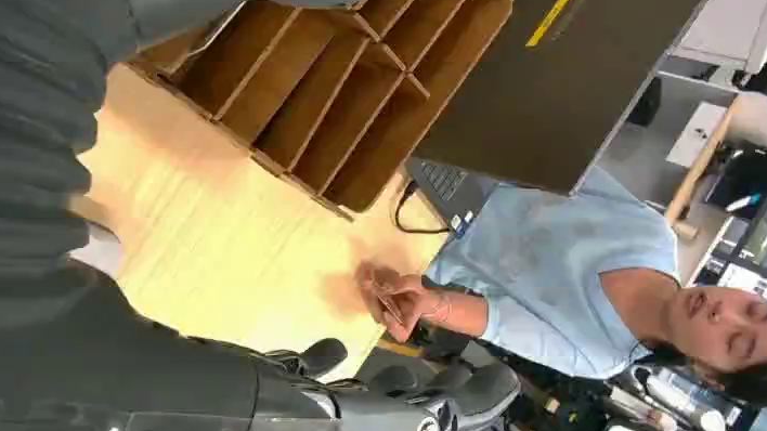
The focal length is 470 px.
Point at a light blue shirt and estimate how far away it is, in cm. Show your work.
Location: (536, 249)
Endpoints: (507, 349), (628, 192)
Size in pixels = sqrt((628 - 507)^2 + (349 - 192)^2) = 198 px
Physical size: about 40.4 cm
Depth = focal length * physical size / size in pixels = 470 * 40.4 / 198 = 95.9 cm
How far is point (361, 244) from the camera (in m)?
0.566
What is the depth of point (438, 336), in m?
2.313
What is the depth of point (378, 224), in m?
0.576
